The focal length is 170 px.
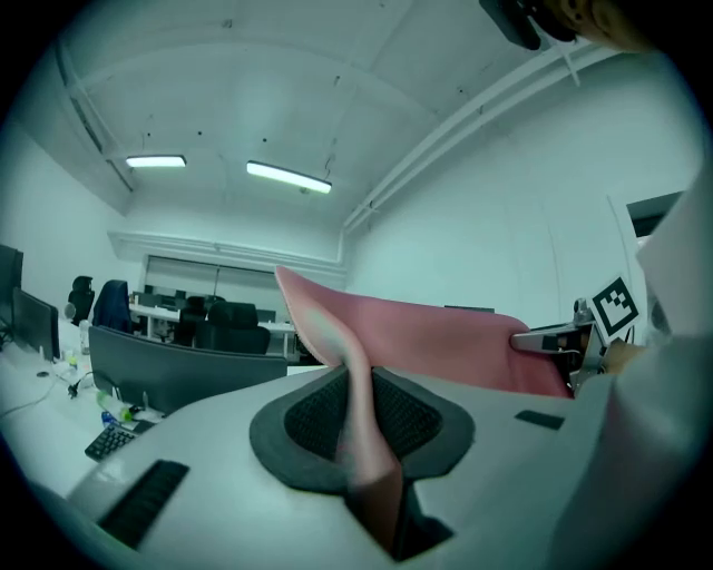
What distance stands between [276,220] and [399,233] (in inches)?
98.41

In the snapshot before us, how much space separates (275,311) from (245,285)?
2.663ft

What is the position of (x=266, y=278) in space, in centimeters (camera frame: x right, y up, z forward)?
(-189.2, 10.7, 324.0)

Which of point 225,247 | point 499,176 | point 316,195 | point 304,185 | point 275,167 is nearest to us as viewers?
point 499,176

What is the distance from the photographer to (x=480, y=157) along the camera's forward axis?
122.3cm

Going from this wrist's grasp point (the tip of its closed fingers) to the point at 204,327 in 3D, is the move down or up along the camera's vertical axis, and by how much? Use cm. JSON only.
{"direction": "down", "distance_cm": 24.2}

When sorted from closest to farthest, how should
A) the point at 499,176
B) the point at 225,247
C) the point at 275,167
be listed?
the point at 499,176, the point at 275,167, the point at 225,247

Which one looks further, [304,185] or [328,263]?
[328,263]

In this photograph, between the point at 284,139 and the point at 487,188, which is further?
the point at 284,139

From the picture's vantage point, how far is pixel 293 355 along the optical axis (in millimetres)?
3032

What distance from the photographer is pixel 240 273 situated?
9.881ft

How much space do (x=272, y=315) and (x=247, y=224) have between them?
6.252 ft

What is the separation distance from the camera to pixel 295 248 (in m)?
3.354

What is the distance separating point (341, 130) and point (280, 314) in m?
3.370

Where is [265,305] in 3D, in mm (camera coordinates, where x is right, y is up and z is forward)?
(-1885, -443, 3171)

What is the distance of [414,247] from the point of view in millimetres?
2055

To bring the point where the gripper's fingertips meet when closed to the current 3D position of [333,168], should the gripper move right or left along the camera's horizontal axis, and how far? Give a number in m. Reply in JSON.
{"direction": "left", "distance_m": 0.410}

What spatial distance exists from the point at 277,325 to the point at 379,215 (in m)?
2.766

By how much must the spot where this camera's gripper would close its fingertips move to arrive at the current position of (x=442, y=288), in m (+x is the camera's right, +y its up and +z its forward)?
(0.857, 0.003, 1.496)

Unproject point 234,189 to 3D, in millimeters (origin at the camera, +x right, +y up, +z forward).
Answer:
(-2510, 1923, 2701)

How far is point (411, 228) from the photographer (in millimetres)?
2149

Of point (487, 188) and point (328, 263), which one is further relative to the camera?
point (328, 263)

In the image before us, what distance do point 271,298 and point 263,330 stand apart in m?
2.458

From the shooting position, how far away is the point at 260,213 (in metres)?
3.034

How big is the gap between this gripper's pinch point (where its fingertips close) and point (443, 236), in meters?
1.879

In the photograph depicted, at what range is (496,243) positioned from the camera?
1.134 metres

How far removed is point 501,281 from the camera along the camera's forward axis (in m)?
1.076
